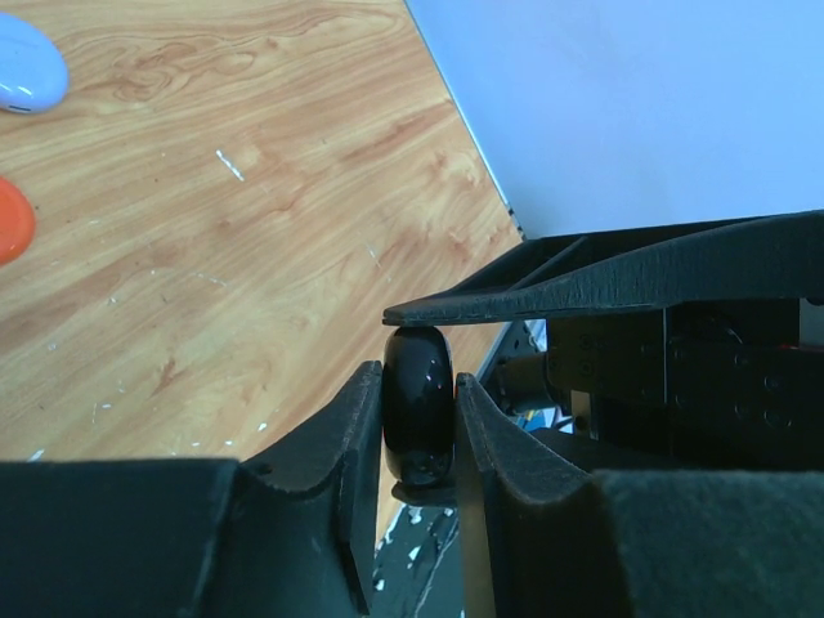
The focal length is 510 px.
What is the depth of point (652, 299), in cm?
13.8
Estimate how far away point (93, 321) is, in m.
0.270
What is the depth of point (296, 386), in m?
0.363
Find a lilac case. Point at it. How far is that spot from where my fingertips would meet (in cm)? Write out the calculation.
Where the fingertips would meet: at (417, 376), depth ≈ 14.9 cm
Lilac case: at (32, 65), depth ≈ 25.7 cm
Forward = object depth - fingertip depth = 25.7 - 14.9 = 10.8 cm
Right of the fingertips ≈ -19.9 cm
Down from the fingertips ≈ -14.7 cm
Distance = √(forward² + right² + down²) = √(10.8² + (-19.9)² + (-14.7)²) = 27.0 cm
